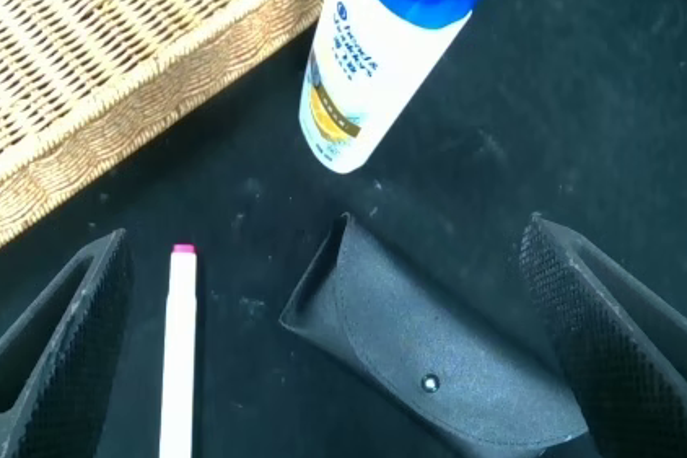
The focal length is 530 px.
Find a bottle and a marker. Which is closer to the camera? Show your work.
Bottle: pixel (398, 10), depth ≈ 17.8 cm
Marker: pixel (181, 317), depth ≈ 28.6 cm
Depths: 17.8 < 28.6
Closer: bottle
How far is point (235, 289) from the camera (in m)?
0.30
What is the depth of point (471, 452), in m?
0.28
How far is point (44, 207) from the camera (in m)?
0.29
